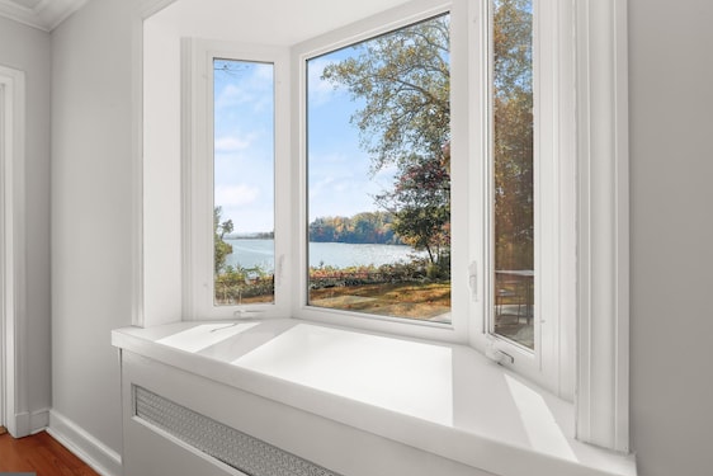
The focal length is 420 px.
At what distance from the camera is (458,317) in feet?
4.69

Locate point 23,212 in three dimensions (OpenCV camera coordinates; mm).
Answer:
(-1765, -135, 2239)

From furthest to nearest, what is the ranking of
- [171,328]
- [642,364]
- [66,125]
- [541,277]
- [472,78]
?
[66,125] > [171,328] > [472,78] > [541,277] > [642,364]

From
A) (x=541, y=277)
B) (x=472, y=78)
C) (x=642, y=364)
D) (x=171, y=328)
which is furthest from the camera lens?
(x=171, y=328)

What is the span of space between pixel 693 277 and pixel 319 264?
1391mm

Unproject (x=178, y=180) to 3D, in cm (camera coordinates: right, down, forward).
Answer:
(-78, -25, 185)

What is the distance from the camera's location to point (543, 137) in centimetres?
102

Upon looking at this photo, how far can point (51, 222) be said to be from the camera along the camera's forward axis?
2.32 meters

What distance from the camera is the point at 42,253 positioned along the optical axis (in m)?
2.31

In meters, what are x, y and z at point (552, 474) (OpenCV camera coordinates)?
(0.32, 0.39, 0.71)

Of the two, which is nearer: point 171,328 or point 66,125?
point 171,328

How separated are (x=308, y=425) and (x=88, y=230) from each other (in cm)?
161

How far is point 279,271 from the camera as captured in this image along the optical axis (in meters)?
1.90

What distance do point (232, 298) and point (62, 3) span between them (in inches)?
67.9

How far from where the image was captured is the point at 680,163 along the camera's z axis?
0.64m

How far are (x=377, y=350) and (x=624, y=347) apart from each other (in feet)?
2.66

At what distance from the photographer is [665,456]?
66 centimetres

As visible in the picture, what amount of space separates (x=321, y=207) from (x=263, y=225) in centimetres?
29

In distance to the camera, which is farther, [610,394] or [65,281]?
[65,281]

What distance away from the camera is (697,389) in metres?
0.64

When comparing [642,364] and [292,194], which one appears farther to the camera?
[292,194]

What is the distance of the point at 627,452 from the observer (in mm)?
696

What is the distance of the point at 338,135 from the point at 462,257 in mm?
740
